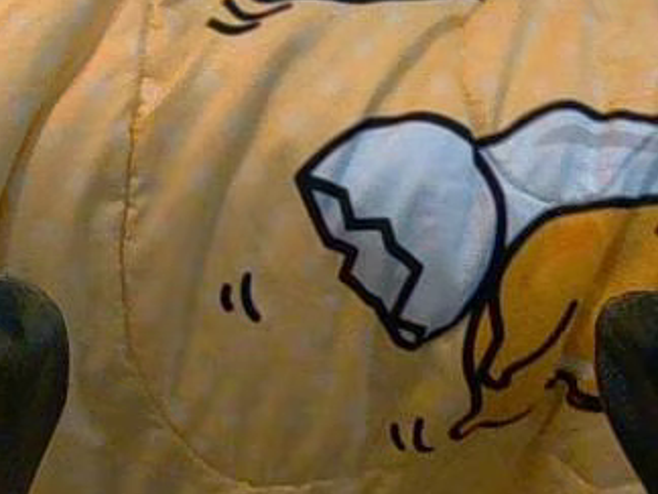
Pixel (429, 98) appears at a camera distance of 14 in.
In camera coordinates, pixel (120, 271) has a depth of 13 in.
Pixel (524, 120) lies at roughly 14 in from the camera.
From the lens, pixel (486, 330) is about 14 in away.
The segment joining pixel (429, 98) and pixel (76, 301) has a length of 7 in.
